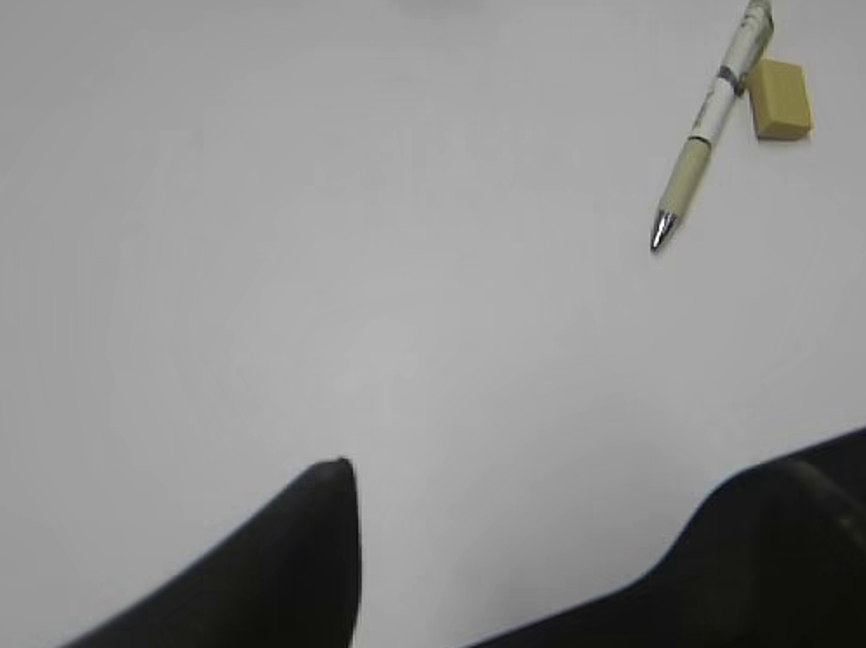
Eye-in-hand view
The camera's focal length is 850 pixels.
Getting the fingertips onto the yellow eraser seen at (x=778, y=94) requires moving 9.8cm right, 2.4cm up and 27.5cm forward.
